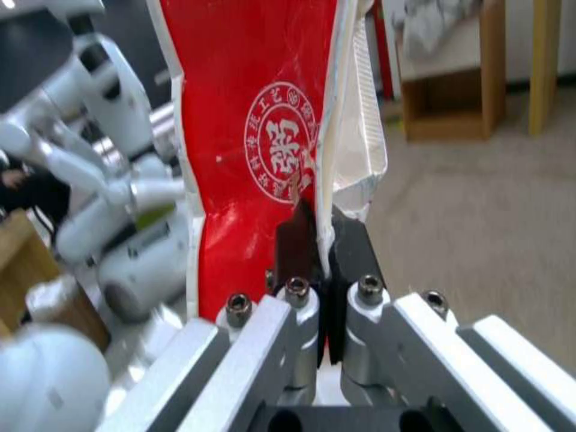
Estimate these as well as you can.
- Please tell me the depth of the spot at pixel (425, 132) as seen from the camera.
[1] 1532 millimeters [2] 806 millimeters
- 1
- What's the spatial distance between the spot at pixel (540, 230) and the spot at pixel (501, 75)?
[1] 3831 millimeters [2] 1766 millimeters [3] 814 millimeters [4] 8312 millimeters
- 3
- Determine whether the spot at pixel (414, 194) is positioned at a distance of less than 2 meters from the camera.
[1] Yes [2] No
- 1
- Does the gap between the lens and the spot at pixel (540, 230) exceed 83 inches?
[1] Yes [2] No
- 2
